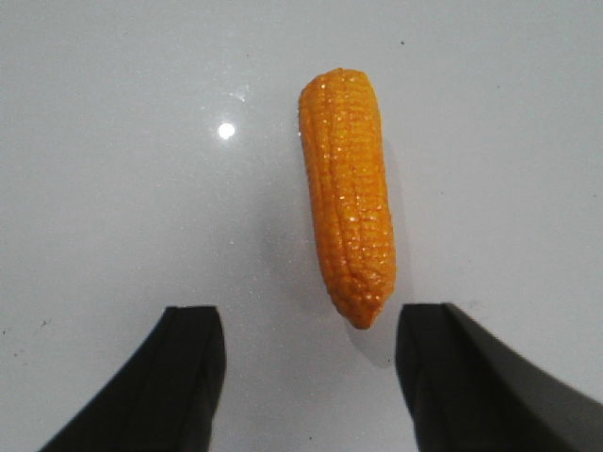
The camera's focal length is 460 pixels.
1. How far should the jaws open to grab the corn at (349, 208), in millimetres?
37 millimetres or so.
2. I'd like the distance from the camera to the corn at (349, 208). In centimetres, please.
21.5 centimetres.
